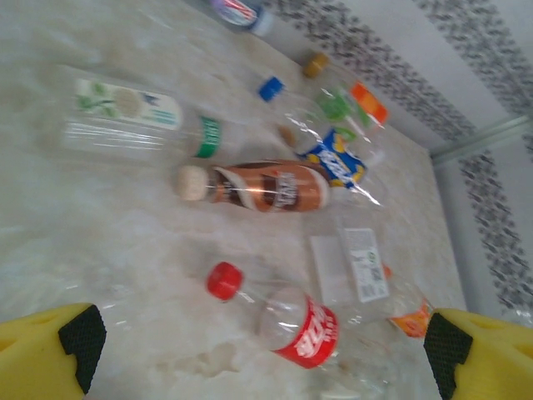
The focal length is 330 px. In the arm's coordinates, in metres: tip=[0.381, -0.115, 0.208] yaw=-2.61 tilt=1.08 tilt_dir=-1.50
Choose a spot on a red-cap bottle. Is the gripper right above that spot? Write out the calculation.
Red-cap bottle: pixel (283, 321)
Spot straight below the gripper: (82, 342)
Gap right in the image ≈ 0.149 m
Gap up in the image ≈ 0.023 m
Image right, in the arm's axes = (cos(yaw), sin(yaw)) = (cos(-2.61), sin(-2.61)) = (-0.862, -0.507)
Image up, in the arm's axes = (-sin(yaw), cos(yaw)) = (0.507, -0.862)
Move = gap right × image right + gap up × image up = 0.149 × (-0.862, -0.507) + 0.023 × (0.507, -0.862) = (-0.117, -0.095) m
Target = tip + move = (0.381, -0.115) + (-0.117, -0.095) = (0.264, -0.210) m
Length of the move = √((-0.117)² + (-0.095)²) = 0.151 m
Lined up (within 0.02 m)? 0.151 ≥ 0.02, so no
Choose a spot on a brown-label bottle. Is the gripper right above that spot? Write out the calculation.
Brown-label bottle: pixel (266, 187)
Spot straight below the gripper: (82, 342)
Gap right in the image ≈ 0.122 m
Gap up in the image ≈ 0.144 m
Image right, in the arm's axes = (cos(yaw), sin(yaw)) = (cos(-2.61), sin(-2.61)) = (-0.862, -0.507)
Image up, in the arm's axes = (-sin(yaw), cos(yaw)) = (0.507, -0.862)
Move = gap right × image right + gap up × image up = 0.122 × (-0.862, -0.507) + 0.144 × (0.507, -0.862) = (-0.032, -0.186) m
Target = tip + move = (0.381, -0.115) + (-0.032, -0.186) = (0.349, -0.301) m
Length of the move = √((-0.032)² + (-0.186)²) = 0.189 m
Lined up (within 0.02 m)? 0.189 ≥ 0.02, so no
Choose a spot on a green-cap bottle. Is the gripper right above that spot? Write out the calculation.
Green-cap bottle: pixel (125, 117)
Spot straight below the gripper: (82, 342)
Gap right in the image ≈ -0.021 m (as if seen from straight overhead; perspective puts the point's pixel right of the landing spot)
Gap up in the image ≈ 0.148 m
Image right, in the arm's axes = (cos(yaw), sin(yaw)) = (cos(-2.61), sin(-2.61)) = (-0.862, -0.507)
Image up, in the arm's axes = (-sin(yaw), cos(yaw)) = (0.507, -0.862)
Move = gap right × image right + gap up × image up = -0.021 × (-0.862, -0.507) + 0.148 × (0.507, -0.862) = (0.093, -0.117) m
Target = tip + move = (0.381, -0.115) + (0.093, -0.117) = (0.474, -0.232) m
Length of the move = √(0.093² + (-0.117)²) = 0.149 m
Lined up (within 0.02 m)? 0.149 ≥ 0.02, so no
